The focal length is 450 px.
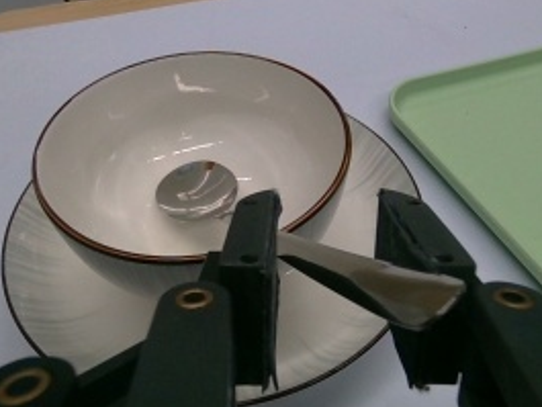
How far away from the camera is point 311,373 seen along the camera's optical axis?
156 mm

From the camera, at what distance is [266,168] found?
210mm

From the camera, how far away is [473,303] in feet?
0.235

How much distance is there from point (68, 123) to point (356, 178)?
5.34 inches

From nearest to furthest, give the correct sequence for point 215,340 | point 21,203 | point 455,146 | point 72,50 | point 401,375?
1. point 215,340
2. point 401,375
3. point 21,203
4. point 455,146
5. point 72,50

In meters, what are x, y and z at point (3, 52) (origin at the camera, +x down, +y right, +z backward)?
(-0.116, -0.204, -0.341)

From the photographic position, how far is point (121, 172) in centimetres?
19.6

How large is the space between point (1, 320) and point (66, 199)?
7.2 cm

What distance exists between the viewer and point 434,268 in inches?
3.04

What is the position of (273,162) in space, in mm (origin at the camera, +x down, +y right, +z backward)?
(-19, 1, -209)

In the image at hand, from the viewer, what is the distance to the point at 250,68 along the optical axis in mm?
199

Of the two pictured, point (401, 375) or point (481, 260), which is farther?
point (481, 260)

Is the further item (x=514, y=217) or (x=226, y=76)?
(x=514, y=217)

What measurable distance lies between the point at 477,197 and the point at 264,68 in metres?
0.133

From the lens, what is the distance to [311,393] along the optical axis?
17.1cm

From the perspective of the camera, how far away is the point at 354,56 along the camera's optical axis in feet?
1.115

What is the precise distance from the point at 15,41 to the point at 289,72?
0.273m

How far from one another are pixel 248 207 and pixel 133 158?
0.382 feet

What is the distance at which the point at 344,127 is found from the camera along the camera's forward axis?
165 millimetres

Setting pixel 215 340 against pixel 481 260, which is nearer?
pixel 215 340

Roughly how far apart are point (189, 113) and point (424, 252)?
14.9cm

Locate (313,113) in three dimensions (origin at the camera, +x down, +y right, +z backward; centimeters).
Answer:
(-3.8, 1.8, -18.6)

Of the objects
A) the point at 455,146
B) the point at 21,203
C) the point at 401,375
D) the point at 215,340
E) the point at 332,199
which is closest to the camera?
the point at 215,340
